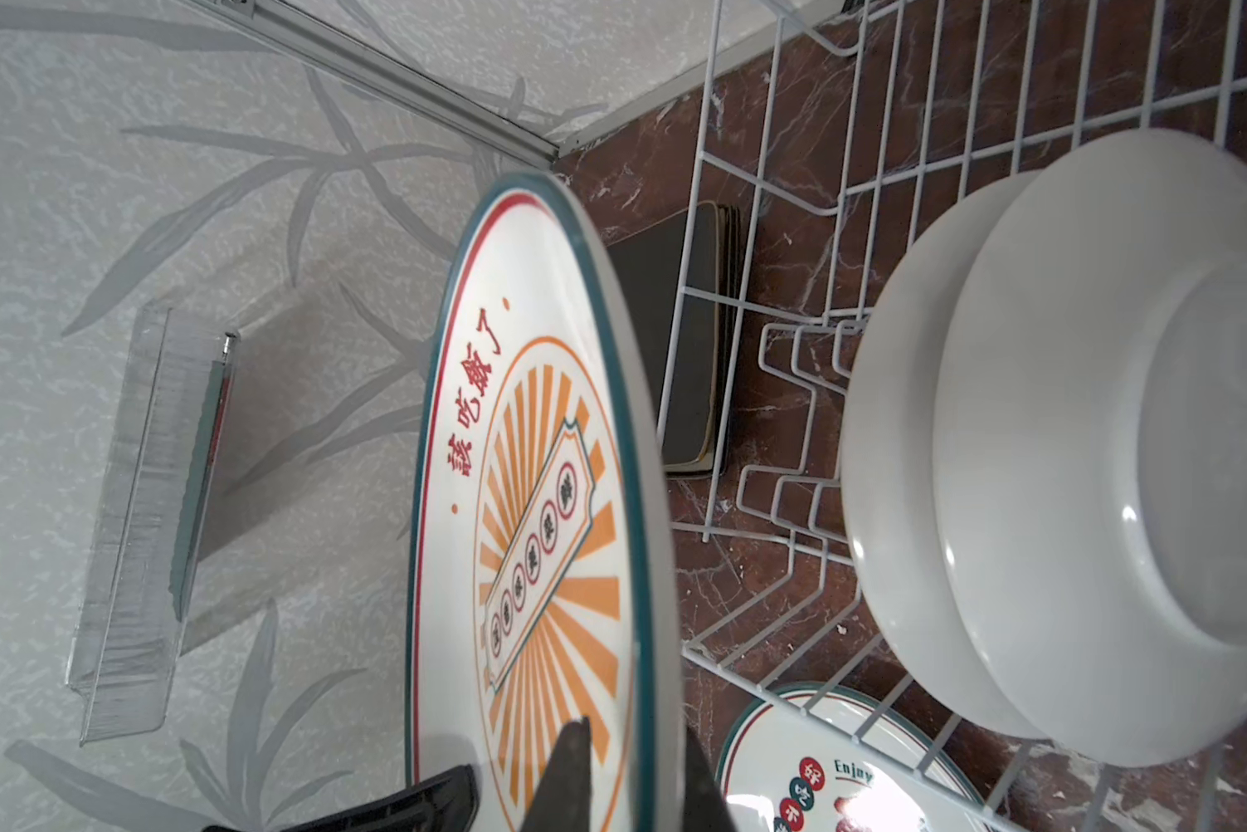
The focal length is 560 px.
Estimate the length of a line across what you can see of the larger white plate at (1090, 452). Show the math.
Actual span ≈ 18.3 cm
Edges: (1150, 131), (1150, 763)
Apparent span = 763 − 131 = 632 px
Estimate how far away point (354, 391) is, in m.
0.686
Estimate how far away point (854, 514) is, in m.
0.187
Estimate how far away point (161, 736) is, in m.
0.600
